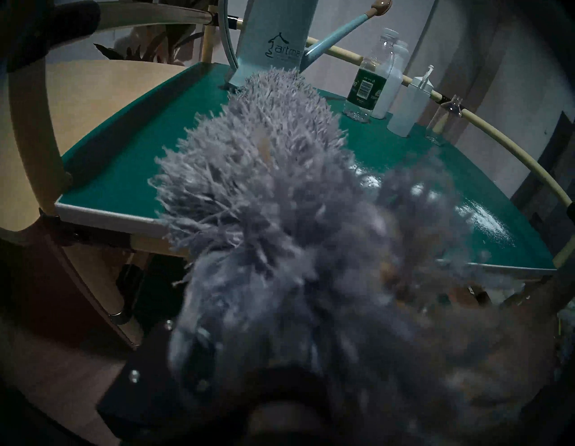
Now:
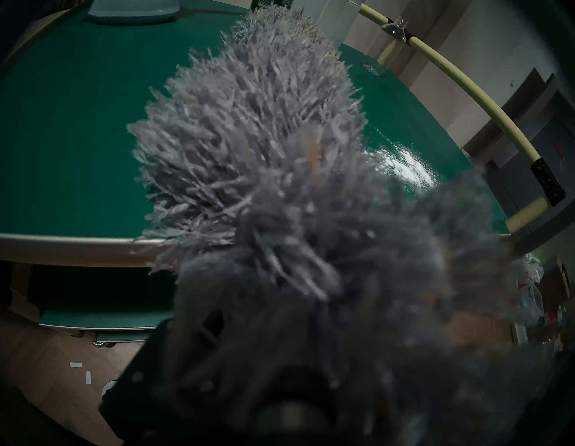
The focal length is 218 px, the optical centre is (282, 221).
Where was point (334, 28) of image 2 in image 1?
[411, 112]
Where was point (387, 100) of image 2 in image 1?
[453, 167]
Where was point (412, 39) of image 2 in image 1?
[462, 110]
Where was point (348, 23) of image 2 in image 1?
[421, 109]
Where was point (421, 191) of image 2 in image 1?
[497, 235]
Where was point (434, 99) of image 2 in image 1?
[477, 157]
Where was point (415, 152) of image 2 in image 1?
[485, 207]
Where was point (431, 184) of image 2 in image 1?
[501, 231]
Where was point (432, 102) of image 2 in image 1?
[475, 160]
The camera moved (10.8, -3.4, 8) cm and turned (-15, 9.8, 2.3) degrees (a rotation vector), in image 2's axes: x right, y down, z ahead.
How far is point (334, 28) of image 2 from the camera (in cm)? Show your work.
Same point in image 1: (411, 112)
Lens distortion: too large to triangulate
Depth by eye ~ 31.5 cm
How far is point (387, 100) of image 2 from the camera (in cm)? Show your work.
Same point in image 1: (453, 167)
Lens distortion: too large to triangulate
Depth by eye ~ 37.0 cm
